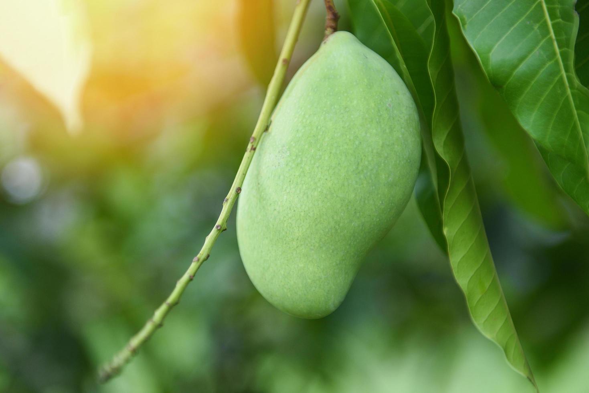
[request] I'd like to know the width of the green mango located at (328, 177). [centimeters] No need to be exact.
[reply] 7
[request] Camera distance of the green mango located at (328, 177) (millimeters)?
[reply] 329
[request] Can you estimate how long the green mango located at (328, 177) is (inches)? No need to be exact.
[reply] 5
